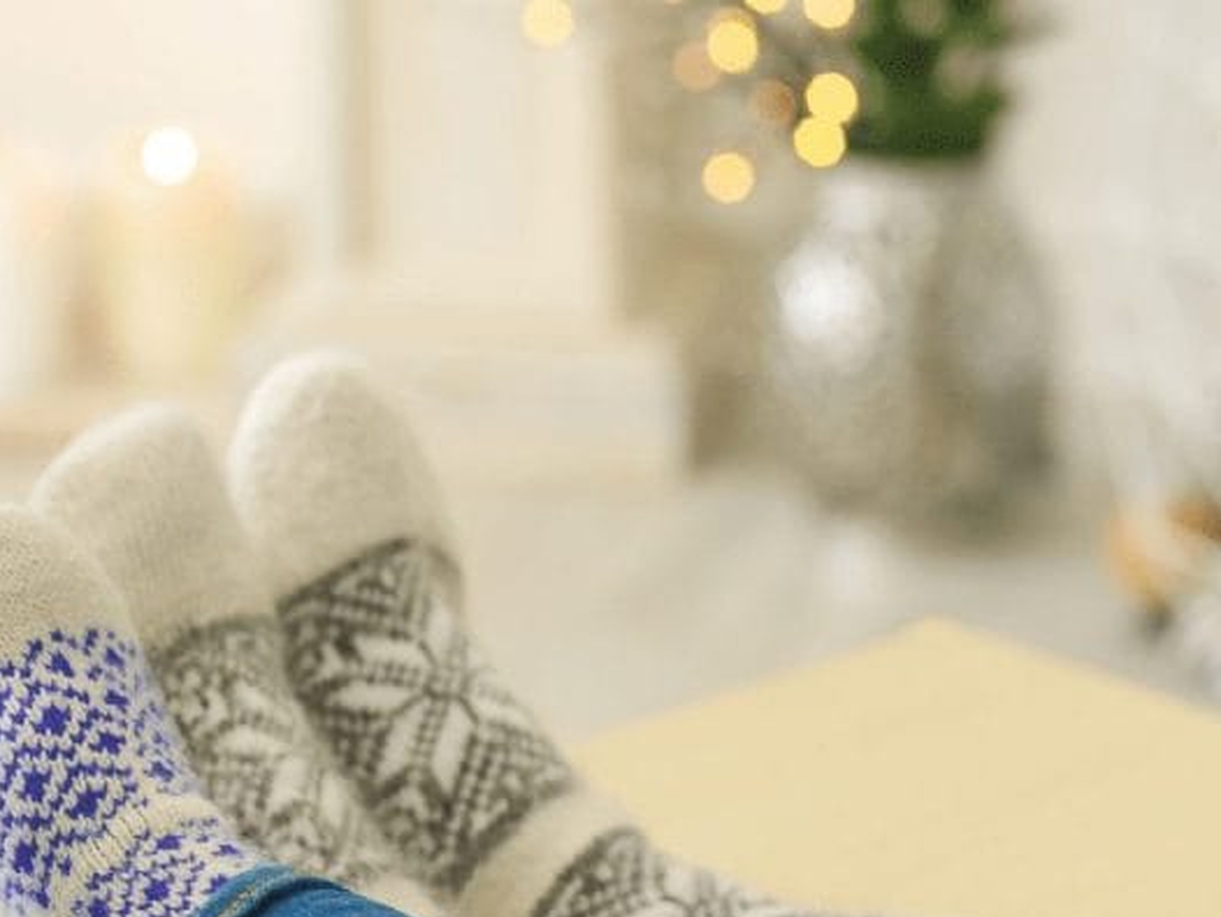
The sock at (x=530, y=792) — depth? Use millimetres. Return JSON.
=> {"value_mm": 1416}
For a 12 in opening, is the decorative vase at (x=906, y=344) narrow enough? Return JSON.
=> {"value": true}
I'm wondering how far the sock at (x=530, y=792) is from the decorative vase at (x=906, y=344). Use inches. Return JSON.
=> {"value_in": 38.7}
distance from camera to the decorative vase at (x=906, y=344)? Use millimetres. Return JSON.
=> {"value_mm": 2327}
